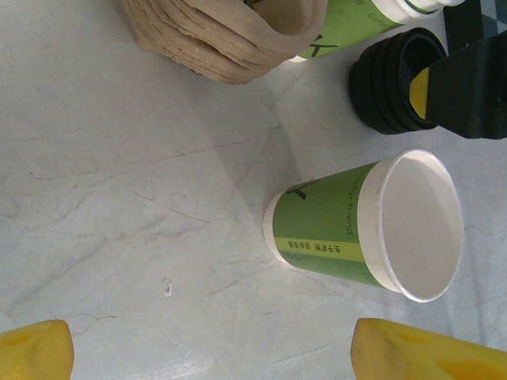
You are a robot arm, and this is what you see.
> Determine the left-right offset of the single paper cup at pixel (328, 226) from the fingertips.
73 mm to the right
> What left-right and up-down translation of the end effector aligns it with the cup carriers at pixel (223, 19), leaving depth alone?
7 mm to the right / 70 mm up
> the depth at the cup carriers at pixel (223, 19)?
181 mm
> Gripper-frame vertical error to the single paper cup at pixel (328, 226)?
44 mm down
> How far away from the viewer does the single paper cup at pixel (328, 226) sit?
229 mm
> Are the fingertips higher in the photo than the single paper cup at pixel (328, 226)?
no
